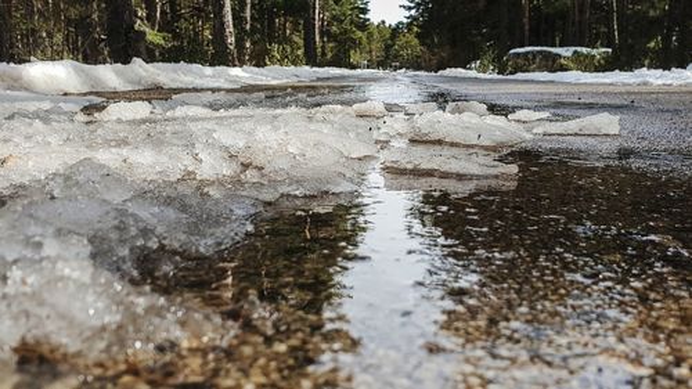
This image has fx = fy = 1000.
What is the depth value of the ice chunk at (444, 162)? 1.70 m
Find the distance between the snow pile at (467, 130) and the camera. 2.01 m
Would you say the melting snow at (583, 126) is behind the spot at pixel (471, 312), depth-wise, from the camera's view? Yes
